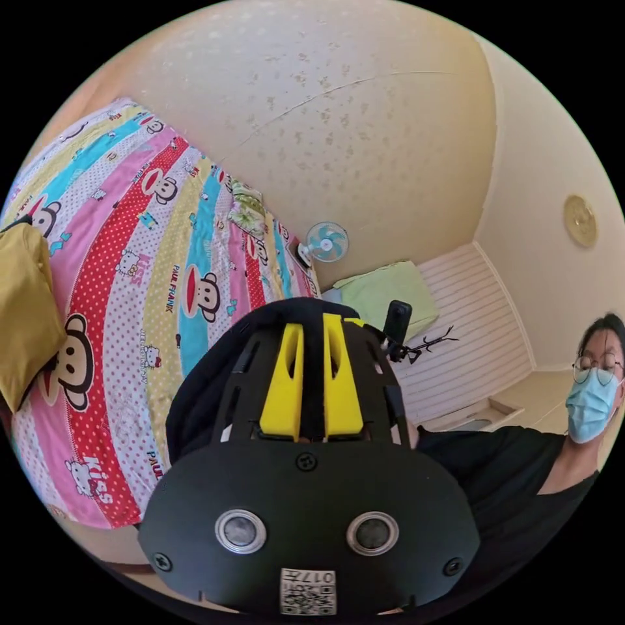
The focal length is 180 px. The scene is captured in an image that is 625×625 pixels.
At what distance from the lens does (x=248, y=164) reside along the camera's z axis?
0.937 m

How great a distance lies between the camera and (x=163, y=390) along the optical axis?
360 millimetres

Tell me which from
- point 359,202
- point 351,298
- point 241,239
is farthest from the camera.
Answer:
point 351,298

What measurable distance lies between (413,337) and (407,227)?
4.242ft

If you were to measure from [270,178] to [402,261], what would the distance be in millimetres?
1825

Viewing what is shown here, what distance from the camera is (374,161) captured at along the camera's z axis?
1.040 m

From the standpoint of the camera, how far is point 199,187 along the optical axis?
71.0cm

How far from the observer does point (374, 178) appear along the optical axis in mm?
1174

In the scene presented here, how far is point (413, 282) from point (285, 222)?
1626 millimetres

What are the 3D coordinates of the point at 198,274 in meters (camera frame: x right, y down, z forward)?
(-0.463, -0.174, 0.617)

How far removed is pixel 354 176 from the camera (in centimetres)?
115.7

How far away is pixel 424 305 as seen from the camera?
1.938 m

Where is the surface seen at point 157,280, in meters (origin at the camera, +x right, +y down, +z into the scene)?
(-0.518, -0.125, 0.448)

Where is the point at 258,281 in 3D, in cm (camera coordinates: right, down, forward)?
(-31.5, -20.2, 94.8)

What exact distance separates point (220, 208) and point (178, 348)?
825 mm

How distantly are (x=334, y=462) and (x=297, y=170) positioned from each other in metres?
1.515

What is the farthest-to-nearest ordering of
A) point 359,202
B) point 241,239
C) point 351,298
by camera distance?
1. point 351,298
2. point 359,202
3. point 241,239

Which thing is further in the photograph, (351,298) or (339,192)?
(351,298)

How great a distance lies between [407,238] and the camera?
5.946 feet

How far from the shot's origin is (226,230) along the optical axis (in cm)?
85.2

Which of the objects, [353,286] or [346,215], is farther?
[353,286]

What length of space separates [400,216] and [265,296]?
1540mm

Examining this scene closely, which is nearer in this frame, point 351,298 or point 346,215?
point 346,215
